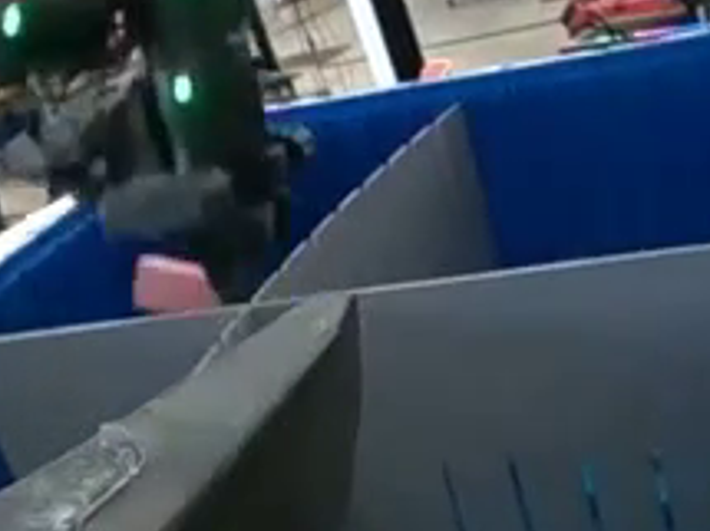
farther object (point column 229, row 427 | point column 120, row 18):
Point column 120, row 18.
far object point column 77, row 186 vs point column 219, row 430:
Point column 77, row 186.
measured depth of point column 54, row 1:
52 centimetres.
